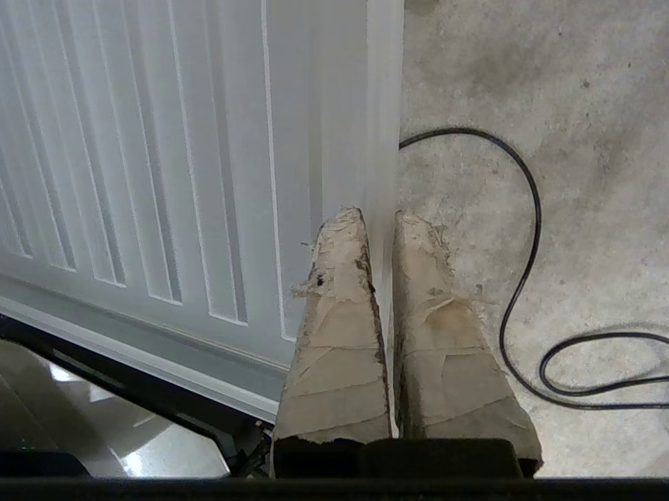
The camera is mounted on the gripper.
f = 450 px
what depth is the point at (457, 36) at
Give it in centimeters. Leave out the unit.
42
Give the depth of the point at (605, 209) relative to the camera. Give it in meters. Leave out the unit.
0.48
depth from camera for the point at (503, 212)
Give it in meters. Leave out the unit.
0.48
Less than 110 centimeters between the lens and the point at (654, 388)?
Yes
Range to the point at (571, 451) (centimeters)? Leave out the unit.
63
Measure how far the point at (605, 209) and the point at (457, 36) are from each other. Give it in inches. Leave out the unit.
10
